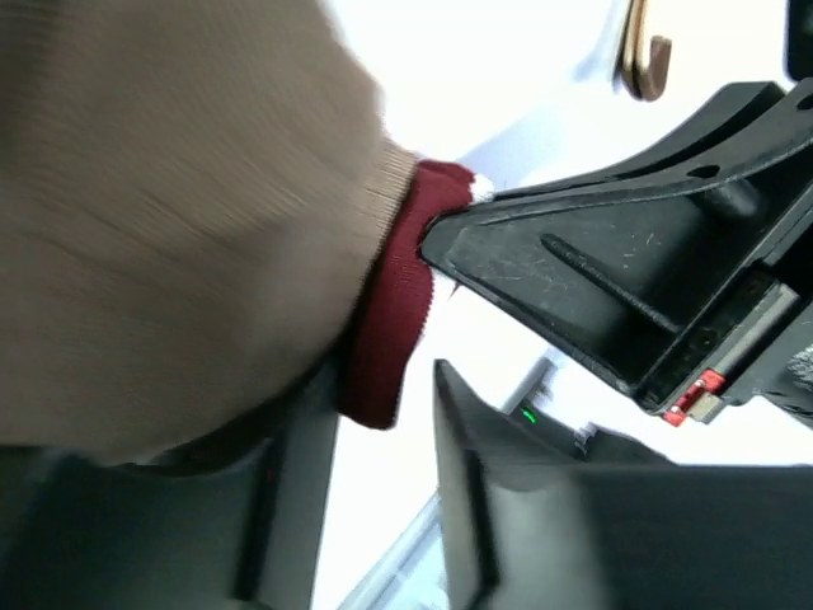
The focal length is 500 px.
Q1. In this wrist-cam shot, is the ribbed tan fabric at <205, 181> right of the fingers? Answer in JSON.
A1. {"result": false}

